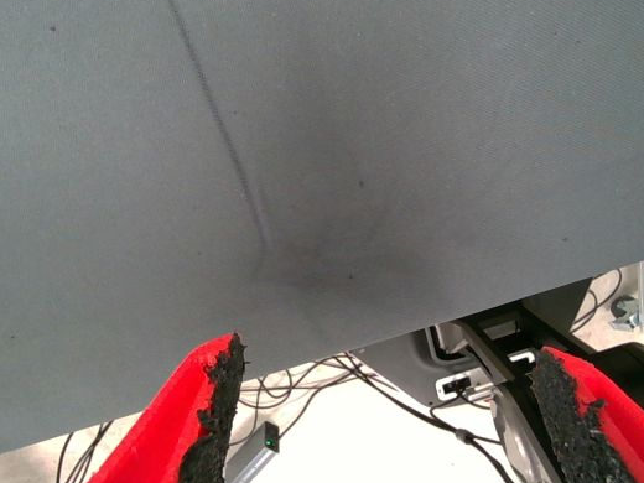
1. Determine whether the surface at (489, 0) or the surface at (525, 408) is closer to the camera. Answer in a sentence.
The surface at (489, 0) is nearer.
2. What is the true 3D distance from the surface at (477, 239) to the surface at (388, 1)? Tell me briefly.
Close to 4.3 inches.
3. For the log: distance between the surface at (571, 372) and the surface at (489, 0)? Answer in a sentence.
That's roughly 6.1 inches.
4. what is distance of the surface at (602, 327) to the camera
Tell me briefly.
Maybe 51.4 inches.
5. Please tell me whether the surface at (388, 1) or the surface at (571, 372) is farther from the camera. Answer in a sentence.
The surface at (388, 1) lies farther out.
